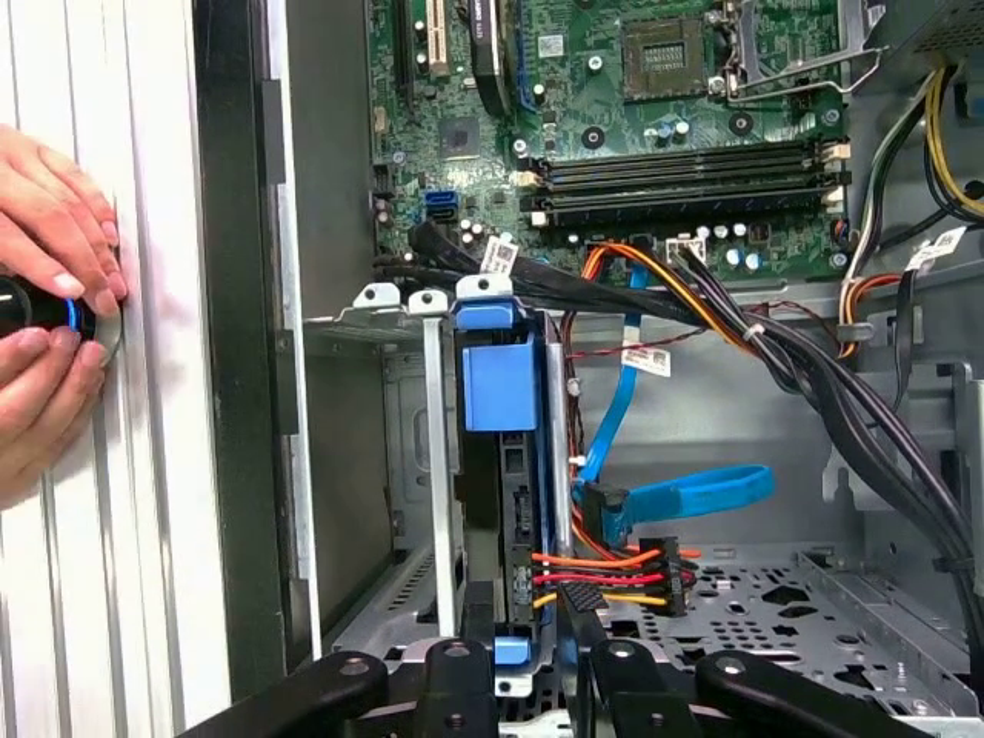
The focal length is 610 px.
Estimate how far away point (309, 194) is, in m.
0.239
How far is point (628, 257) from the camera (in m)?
0.281
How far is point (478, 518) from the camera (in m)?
0.193
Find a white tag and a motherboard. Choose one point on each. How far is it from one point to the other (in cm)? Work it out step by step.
White tag: pixel (930, 252), depth ≈ 23.6 cm
Motherboard: pixel (558, 126), depth ≈ 32.2 cm
Offset in the image plane ≈ 15.9 cm
Depth offset = 32.2 - 23.6 = 8.6 cm
Straight-line distance = sqrt(offset in the image plane^2 + depth offset^2) = sqrt(15.9^2 + 8.6^2) = 18.1 cm
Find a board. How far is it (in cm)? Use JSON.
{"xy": [565, 34], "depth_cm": 32.1}
